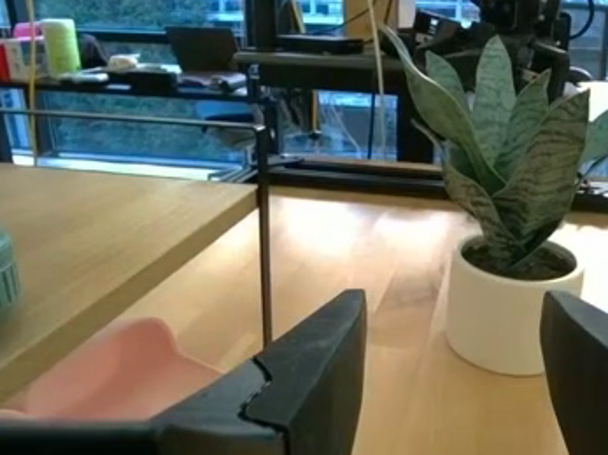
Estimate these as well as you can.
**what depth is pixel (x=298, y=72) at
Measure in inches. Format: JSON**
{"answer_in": 45.3}

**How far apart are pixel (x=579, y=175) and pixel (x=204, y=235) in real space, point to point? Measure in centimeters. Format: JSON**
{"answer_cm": 23.5}

